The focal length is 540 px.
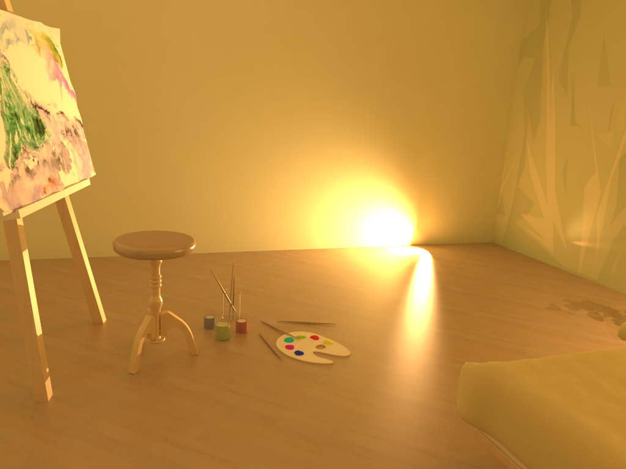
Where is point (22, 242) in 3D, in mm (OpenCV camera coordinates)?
(-1089, 29, 2036)

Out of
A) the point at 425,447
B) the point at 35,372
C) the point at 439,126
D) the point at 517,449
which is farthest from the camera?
the point at 439,126

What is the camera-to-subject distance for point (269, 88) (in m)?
4.03

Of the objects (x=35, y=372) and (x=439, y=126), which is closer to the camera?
(x=35, y=372)

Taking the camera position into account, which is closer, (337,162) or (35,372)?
(35,372)

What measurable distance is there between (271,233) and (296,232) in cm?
21

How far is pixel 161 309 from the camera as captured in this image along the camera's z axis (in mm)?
3019

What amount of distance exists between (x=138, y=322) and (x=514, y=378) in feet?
5.61

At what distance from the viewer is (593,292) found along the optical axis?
3784 mm

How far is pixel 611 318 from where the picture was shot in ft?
10.9

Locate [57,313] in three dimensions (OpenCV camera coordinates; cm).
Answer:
(-135, 42, 287)

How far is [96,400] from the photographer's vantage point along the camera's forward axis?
6.85 feet

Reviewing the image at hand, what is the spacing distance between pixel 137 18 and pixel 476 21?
8.84 ft

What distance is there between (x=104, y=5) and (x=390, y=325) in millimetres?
2729

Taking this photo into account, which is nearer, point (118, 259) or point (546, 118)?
point (118, 259)

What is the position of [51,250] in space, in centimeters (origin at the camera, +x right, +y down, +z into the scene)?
(-182, 11, 378)

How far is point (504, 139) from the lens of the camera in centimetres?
487

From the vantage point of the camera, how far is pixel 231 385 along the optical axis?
7.41 feet

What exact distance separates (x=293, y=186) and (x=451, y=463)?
2768 mm

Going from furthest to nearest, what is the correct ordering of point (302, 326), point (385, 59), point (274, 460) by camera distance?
point (385, 59) → point (302, 326) → point (274, 460)

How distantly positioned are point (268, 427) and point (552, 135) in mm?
3525

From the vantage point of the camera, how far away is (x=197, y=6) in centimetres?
373

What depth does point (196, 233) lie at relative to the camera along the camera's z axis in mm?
4105
